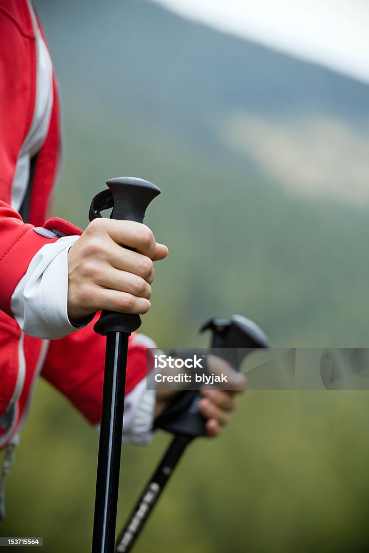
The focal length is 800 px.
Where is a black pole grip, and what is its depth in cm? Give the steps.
Position in the image: (123, 209)
Opposite edges: (115, 331), (127, 177)
Size in pixels = sqrt((127 - 115)**2 + (331 - 177)**2) = 154 px
True size ~ 15.0 cm
Distance = focal length * true size / size in pixels = 800 * 15.0 / 154 = 77.9 cm
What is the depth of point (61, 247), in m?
0.775
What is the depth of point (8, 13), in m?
0.934
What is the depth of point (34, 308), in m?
0.757
